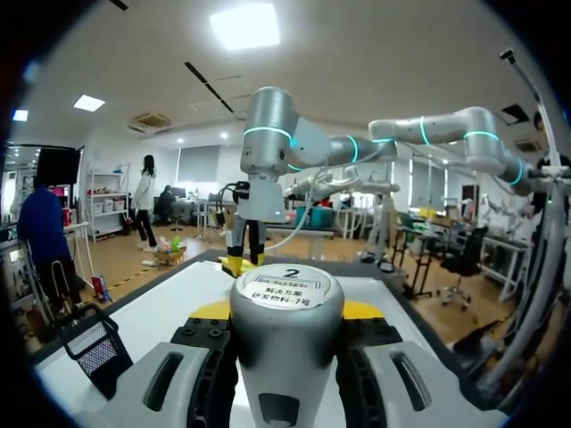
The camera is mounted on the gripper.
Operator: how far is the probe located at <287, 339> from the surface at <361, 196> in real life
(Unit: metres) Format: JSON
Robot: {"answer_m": 4.690}
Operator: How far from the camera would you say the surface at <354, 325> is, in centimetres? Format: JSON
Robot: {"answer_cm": 7.3}
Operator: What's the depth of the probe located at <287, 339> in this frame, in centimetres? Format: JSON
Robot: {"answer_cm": 6.3}
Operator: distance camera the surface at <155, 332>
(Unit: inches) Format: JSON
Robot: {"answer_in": 8.5}
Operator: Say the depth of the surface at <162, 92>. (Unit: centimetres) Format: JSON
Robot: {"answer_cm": 192.3}
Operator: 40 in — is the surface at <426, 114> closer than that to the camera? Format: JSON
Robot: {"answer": false}
